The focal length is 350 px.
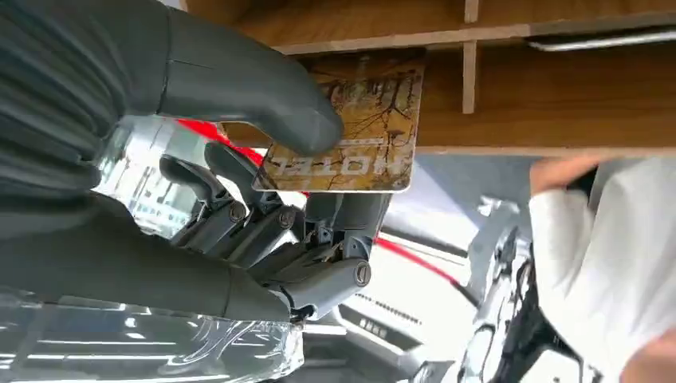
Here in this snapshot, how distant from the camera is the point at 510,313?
1691 mm

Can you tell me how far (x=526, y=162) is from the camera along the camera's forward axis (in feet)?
7.847
